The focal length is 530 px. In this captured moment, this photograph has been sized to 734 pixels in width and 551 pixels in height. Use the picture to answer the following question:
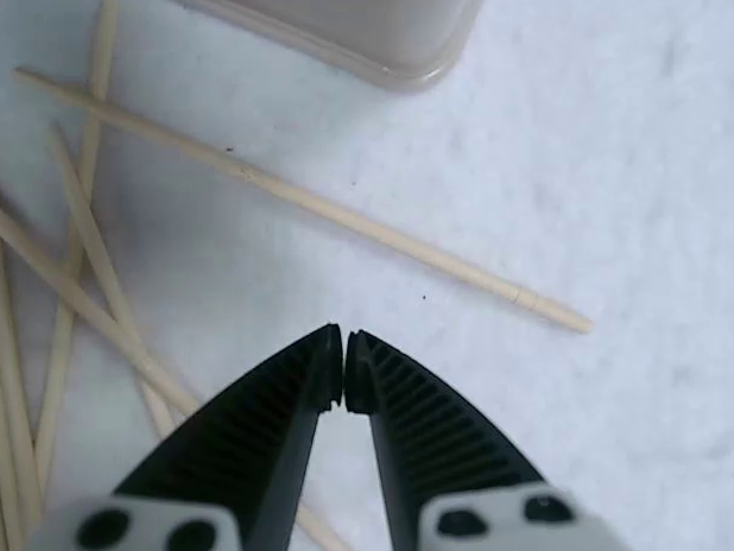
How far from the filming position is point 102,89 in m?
0.17

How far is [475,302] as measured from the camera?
0.553 feet

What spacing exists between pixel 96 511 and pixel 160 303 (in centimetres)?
10.9

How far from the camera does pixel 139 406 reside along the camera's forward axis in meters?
0.18

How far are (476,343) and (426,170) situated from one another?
57mm

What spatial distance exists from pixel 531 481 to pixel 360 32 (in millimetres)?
118

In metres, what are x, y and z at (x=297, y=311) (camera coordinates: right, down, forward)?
(-0.022, 0.012, 0.173)

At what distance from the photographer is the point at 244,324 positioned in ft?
0.57

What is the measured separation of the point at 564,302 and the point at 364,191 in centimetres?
7.2

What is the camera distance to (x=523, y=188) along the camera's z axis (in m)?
0.17

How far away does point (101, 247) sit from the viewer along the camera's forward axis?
175 millimetres

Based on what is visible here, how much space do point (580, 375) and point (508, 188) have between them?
0.06 metres

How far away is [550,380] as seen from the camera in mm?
168

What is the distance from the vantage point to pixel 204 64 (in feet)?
0.56

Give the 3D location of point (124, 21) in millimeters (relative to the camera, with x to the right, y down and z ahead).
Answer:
(-77, -80, 172)

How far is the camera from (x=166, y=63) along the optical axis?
6.75 inches

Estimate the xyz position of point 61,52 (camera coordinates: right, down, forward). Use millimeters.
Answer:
(-98, -71, 174)
